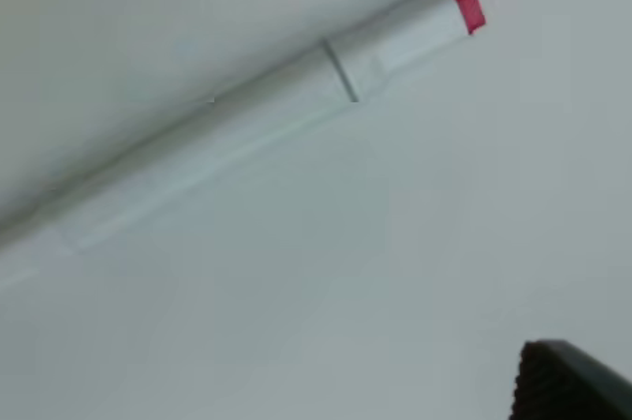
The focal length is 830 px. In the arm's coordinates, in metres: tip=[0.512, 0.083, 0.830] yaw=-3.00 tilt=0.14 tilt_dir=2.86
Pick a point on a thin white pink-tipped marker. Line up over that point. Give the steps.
Thin white pink-tipped marker: at (212, 141)
Spot straight below the gripper: (178, 99)
Error right in the image ≈ 0.009 m
Error up in the image ≈ -0.013 m
Image right, in the arm's axes = (cos(yaw), sin(yaw)) = (cos(-3.00), sin(-3.00)) = (-0.990, -0.141)
Image up, in the arm's axes = (-sin(yaw), cos(yaw)) = (0.141, -0.990)
Move = error right · image right + error up · image up = 0.009 · (-0.990, -0.141) + (-0.013) · (0.141, -0.990) = (-0.011, 0.012) m
New position = tip + move = (0.512, 0.083) + (-0.011, 0.012) = (0.501, 0.095) m
Distance to move = √((-0.011)² + 0.012²) = 0.016 m
Lined up before the move (within 0.02 m)? 0.016 < 0.02, so yes
